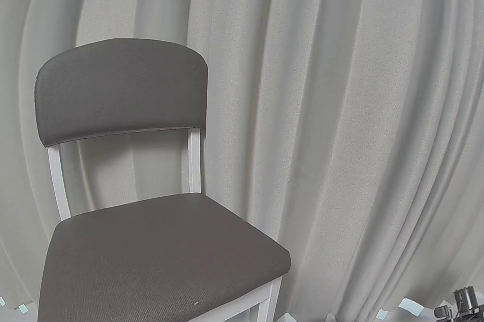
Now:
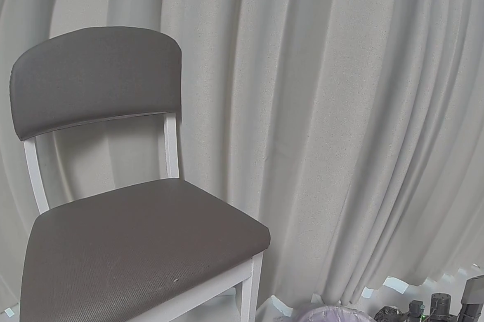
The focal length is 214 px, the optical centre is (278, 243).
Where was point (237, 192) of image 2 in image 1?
[258, 210]
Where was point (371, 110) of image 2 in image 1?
[396, 134]
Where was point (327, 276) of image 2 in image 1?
[343, 297]
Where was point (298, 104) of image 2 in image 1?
[323, 126]
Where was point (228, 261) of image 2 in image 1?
[249, 285]
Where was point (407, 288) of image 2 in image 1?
[422, 310]
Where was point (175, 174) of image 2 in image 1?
[197, 189]
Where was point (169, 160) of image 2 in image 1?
[192, 175]
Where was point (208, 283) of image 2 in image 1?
[227, 304]
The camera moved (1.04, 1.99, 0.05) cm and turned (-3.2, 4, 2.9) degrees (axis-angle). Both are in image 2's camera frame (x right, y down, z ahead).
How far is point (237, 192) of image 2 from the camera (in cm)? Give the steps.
Same point in image 1: (258, 210)
Lens distortion: small
Without the rotation = (258, 210) rotated by (3.2, -4, -2.9) degrees = (241, 199)
Parallax in y = 199 - 192 = 7 px, too small to triangulate
Estimated depth: about 52.7 cm
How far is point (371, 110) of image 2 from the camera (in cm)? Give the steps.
Same point in image 1: (396, 134)
Lens distortion: too large to triangulate
Estimated depth: about 39.6 cm
